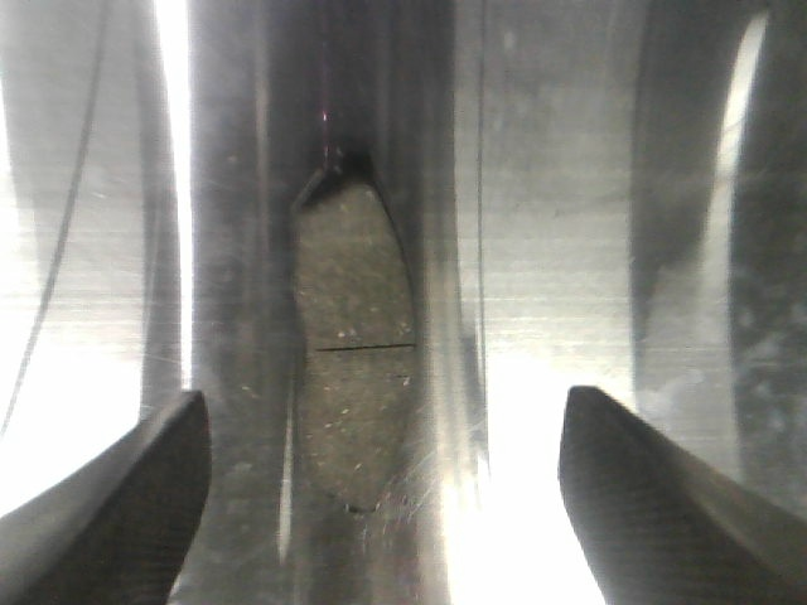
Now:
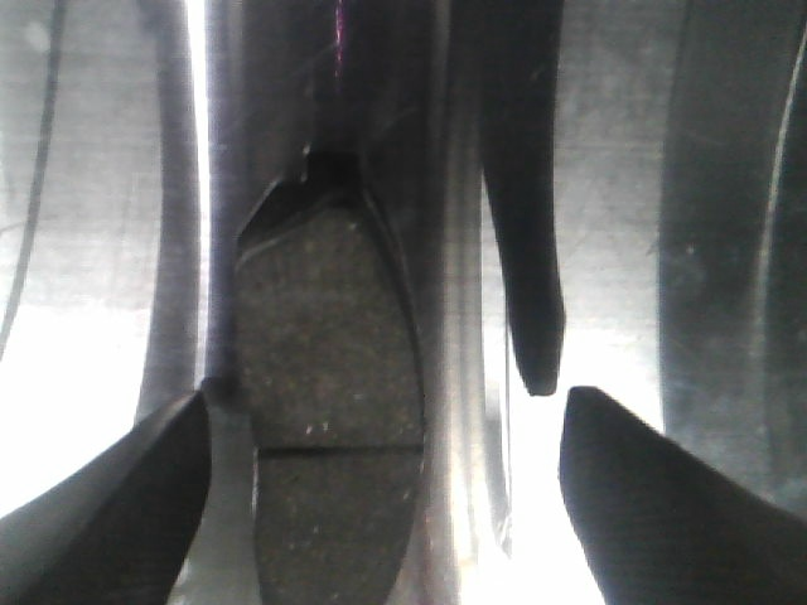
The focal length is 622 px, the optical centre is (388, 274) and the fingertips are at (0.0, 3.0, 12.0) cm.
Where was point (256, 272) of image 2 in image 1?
[310, 225]
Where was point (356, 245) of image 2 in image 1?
[371, 205]
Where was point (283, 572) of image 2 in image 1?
[321, 448]
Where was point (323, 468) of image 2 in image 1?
[350, 363]
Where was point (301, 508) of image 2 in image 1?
[335, 395]
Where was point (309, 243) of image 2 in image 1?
[342, 205]
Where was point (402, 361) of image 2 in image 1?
[402, 283]
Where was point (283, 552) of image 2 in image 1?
[321, 431]
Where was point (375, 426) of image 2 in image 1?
[385, 330]
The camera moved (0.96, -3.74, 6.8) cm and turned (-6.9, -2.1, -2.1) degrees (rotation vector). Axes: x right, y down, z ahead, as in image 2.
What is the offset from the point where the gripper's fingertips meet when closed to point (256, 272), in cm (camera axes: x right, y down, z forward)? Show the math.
In image 1: (310, 225)
Lens distortion: small
Corrected for the turn = (310, 225) rotated by (6.9, 2.1, 2.1) degrees = (335, 146)
Parallax in y = 146 - 272 = -126 px
Pixels from centre = 146 - 274 = -128 px
Depth = (focal length × move down - pixels from centre × move ahead) / parallax = (622 × (-3.74) - (-128) × 6.8) / (-126) = (-2326.28 - (-870.4)) / (-126) = -1455.88 / (-126) = 11.6 cm
Right of the camera = (x - centre x) × depth / focal length = (256 - 388) × 11.6 / 622 = -2.5 cm
Down from the camera = (y - centre y) × depth / focal length = (272 - 274) × 11.6 / 622 = 0.0 cm
Offset = (right, down, depth) - fingertips = (-2.5, 0.0, 11.6) - (0.0, 3.0, 12.0) = (-2.5, -3.0, -0.4) cm
Would closing now pinch that exact spot? no
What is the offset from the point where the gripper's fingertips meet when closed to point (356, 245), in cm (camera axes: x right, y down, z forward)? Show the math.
In image 1: (371, 205)
Lens distortion: small
Corrected for the turn = (371, 205) rotated by (6.9, 2.1, 2.1) degrees = (398, 128)
Parallax in y = 128 - 245 = -117 px
Pixels from centre = 128 - 274 = -146 px
Depth = (focal length × move down - pixels from centre × move ahead) / parallax = (622 × (-3.74) - (-146) × 6.8) / (-117) = (-2326.28 - (-992.8)) / (-117) = -1333.48 / (-117) = 11.4 cm
Right of the camera = (x - centre x) × depth / focal length = (356 - 388) × 11.4 / 622 = -0.6 cm
Down from the camera = (y - centre y) × depth / focal length = (245 - 274) × 11.4 / 622 = -0.5 cm
Offset = (right, down, depth) - fingertips = (-0.6, -0.5, 11.4) - (0.0, 3.0, 12.0) = (-0.6, -3.5, -0.6) cm
Would closing now pinch that exact spot? no
